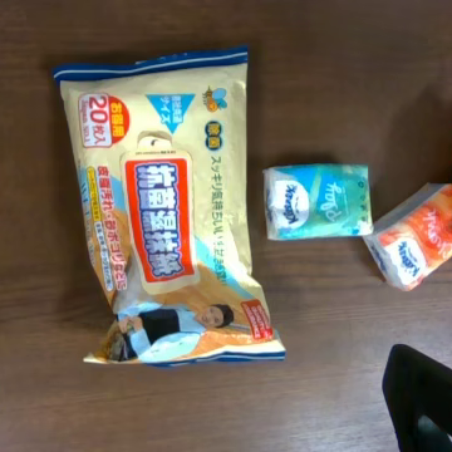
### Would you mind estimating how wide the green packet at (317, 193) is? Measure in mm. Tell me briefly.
The true width of the green packet at (317, 193) is 52 mm.

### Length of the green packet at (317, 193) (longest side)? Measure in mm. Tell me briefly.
The real-world length of the green packet at (317, 193) comes to approximately 77 mm.

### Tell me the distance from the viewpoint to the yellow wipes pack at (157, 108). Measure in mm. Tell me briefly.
From the lens, the yellow wipes pack at (157, 108) is about 276 mm away.

